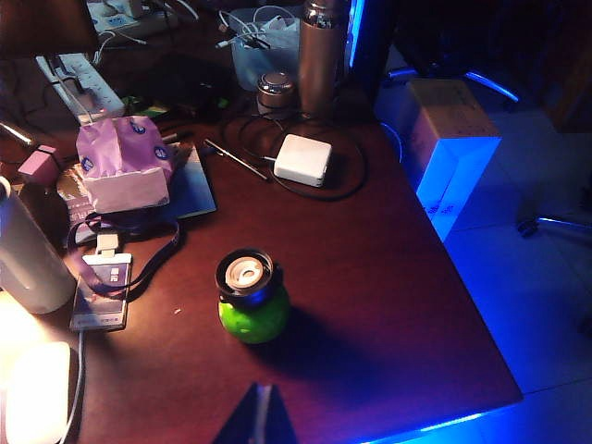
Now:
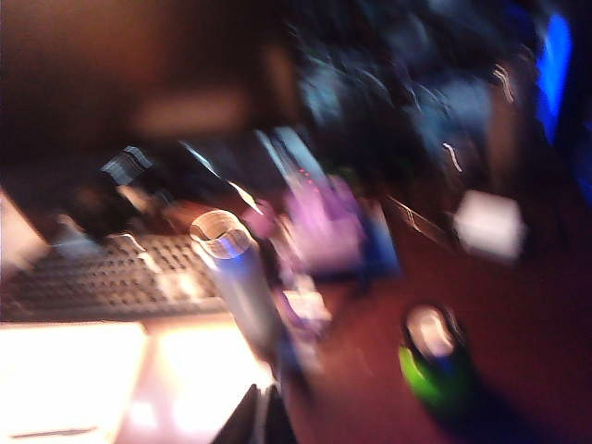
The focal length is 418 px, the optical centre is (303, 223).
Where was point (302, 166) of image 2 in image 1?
[98, 104]
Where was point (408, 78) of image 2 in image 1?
[223, 10]
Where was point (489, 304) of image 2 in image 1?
[304, 244]
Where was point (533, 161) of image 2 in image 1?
[342, 105]
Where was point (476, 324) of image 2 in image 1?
[293, 264]
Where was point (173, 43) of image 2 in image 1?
out of view
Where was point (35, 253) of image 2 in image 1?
out of view
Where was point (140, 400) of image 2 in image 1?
out of view
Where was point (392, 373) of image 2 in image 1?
[211, 325]
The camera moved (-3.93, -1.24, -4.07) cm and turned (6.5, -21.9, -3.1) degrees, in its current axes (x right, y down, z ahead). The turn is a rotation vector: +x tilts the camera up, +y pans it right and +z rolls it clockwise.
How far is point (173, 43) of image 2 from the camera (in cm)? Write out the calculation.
In image 1: out of view, so can't triangulate
Depth by eye ≈ 65.7 cm
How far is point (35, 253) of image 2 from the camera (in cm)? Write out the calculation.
In image 1: out of view, so can't triangulate
Depth by eye ≈ 81.1 cm
